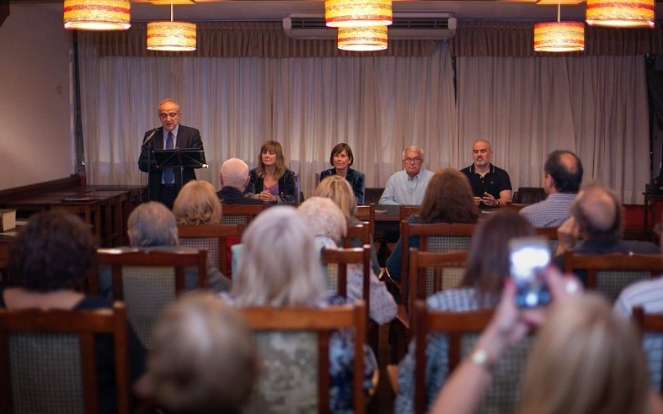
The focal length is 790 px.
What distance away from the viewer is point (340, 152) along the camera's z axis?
258 inches

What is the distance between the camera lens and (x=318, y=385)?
6.81 ft

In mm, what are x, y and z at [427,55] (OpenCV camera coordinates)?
(1102, -1745, 8997)

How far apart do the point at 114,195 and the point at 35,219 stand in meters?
5.45

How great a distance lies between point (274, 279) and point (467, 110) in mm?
7365

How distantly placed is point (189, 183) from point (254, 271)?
6.54ft

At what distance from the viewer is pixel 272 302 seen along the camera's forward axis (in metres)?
2.13

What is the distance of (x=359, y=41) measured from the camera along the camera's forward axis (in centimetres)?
544

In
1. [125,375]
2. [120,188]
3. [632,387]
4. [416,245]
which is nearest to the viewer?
[632,387]

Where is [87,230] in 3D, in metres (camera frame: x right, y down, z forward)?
(-0.76, 0.07, 2.45)

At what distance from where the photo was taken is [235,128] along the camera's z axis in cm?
932

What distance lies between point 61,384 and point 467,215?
231 centimetres

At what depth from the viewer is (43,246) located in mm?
2336

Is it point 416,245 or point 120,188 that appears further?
point 120,188

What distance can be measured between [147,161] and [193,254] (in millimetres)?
3910

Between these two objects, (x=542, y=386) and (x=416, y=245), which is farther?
(x=416, y=245)

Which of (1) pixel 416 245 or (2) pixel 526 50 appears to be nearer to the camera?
(1) pixel 416 245

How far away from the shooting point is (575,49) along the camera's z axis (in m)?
6.22

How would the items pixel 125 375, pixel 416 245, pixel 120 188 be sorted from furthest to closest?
pixel 120 188, pixel 416 245, pixel 125 375

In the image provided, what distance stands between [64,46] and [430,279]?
6607 mm

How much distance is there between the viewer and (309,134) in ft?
30.5

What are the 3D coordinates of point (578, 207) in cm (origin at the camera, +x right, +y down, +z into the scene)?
(97, 0, 309)

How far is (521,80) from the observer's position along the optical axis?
9.12m
